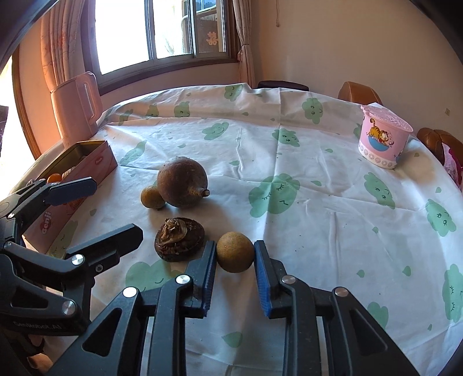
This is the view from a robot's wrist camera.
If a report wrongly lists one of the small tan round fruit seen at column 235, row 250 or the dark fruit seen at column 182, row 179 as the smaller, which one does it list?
the dark fruit

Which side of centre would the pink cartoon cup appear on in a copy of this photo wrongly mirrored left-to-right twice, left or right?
right

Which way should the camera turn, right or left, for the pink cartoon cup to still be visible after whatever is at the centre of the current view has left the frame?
right

